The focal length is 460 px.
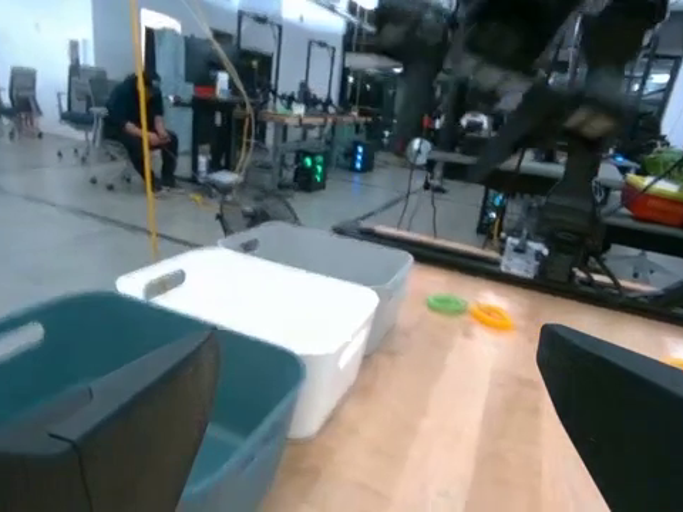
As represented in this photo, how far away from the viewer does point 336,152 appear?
564.8cm

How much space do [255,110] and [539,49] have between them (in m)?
4.713

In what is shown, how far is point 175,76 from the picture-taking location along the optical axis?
4383 mm

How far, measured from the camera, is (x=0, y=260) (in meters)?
2.510

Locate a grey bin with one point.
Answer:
(336, 259)

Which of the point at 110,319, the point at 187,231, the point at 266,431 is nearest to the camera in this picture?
the point at 266,431

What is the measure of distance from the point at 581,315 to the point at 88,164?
5498mm

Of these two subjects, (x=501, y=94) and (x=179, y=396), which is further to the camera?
(x=501, y=94)

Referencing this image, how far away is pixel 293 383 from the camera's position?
0.292 m

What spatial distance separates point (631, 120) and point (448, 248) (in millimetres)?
535

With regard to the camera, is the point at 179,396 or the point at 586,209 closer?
the point at 179,396

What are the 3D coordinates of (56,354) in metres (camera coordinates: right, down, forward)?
(-0.209, 0.072, 0.330)

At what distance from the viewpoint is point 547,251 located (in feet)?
2.381

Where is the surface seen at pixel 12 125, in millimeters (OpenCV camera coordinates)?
(-3715, -1468, 5085)

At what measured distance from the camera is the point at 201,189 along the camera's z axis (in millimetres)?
4671

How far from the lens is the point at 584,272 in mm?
733

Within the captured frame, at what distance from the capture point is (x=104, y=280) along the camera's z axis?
2.439m

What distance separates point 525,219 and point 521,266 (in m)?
0.122
